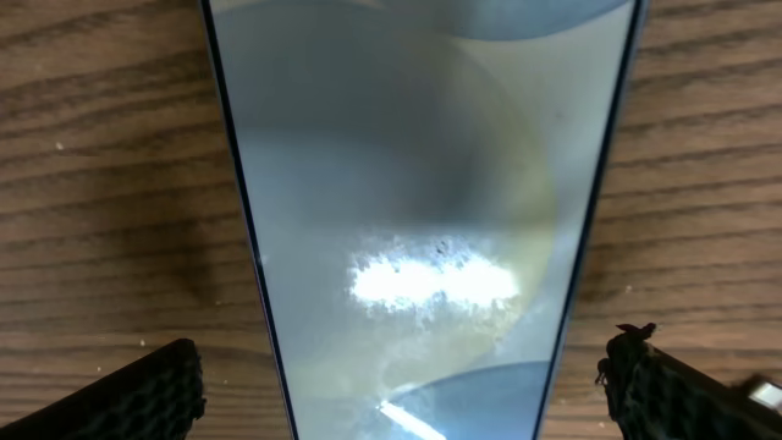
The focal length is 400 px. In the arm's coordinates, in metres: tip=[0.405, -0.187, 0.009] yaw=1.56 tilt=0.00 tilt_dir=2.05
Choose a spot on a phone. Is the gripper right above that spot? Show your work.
Phone: at (419, 110)
Spot straight below the gripper: (388, 340)
Gap right in the image ≈ 0.005 m
Gap up in the image ≈ 0.058 m
Image right, in the arm's axes = (cos(yaw), sin(yaw)) = (cos(1.56), sin(1.56)) = (0.011, 1.000)
Image up, in the arm's axes = (-sin(yaw), cos(yaw)) = (-1.000, 0.011)
Move = gap right × image right + gap up × image up = 0.005 × (0.011, 1.000) + 0.058 × (-1.000, 0.011) = (-0.058, 0.006) m
Goal = tip + move = (0.405, -0.187) + (-0.058, 0.006) = (0.347, -0.181) m
Distance to move = √((-0.058)² + 0.006²) = 0.058 m
Lined up (within 0.02 m)? 0.058 ≥ 0.02, so no
